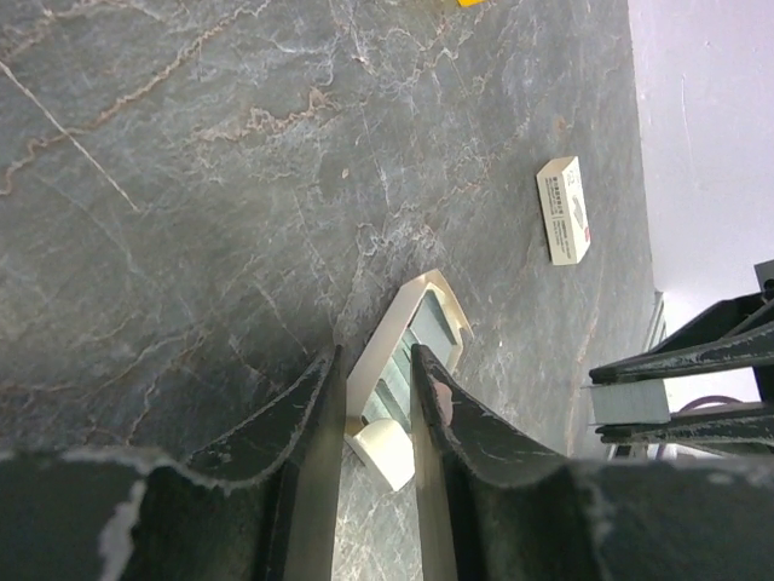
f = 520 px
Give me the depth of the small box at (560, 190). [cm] 28.2 cm
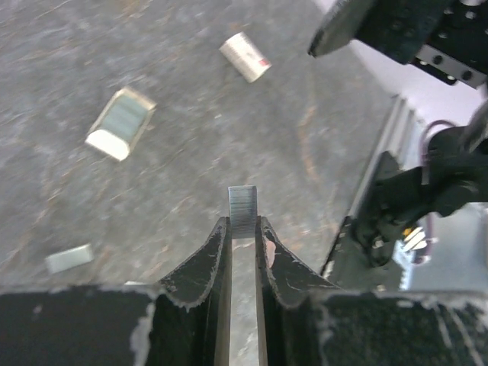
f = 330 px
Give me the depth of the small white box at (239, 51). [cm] 38.8 cm
